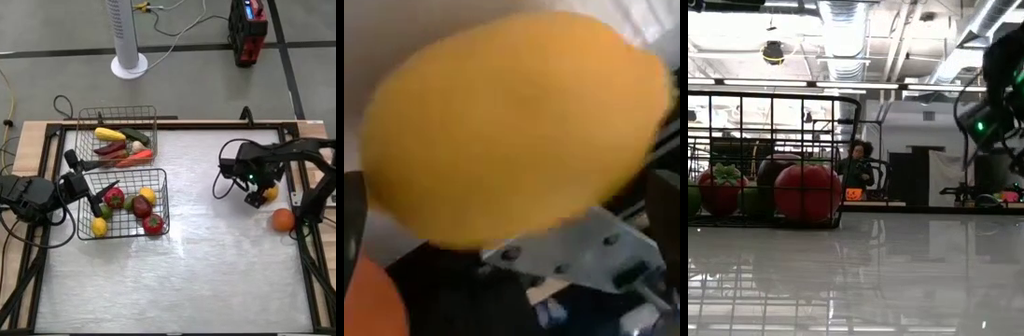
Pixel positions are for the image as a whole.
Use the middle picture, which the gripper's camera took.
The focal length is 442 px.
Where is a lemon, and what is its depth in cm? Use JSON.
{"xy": [516, 128], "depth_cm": 10.0}
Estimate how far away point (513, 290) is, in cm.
20.7
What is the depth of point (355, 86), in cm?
13.5
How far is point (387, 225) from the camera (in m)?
0.184
